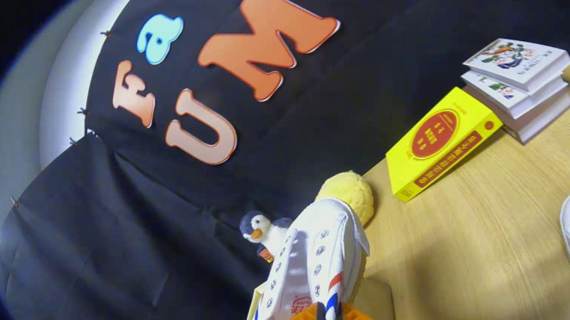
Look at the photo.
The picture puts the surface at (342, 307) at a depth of 10.6 cm.
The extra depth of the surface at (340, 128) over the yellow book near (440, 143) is 34.8 cm.
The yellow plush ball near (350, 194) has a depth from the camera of 49.9 cm.
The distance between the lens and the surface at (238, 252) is 112.4 cm.
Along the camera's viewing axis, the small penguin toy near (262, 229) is 69.3 cm out.
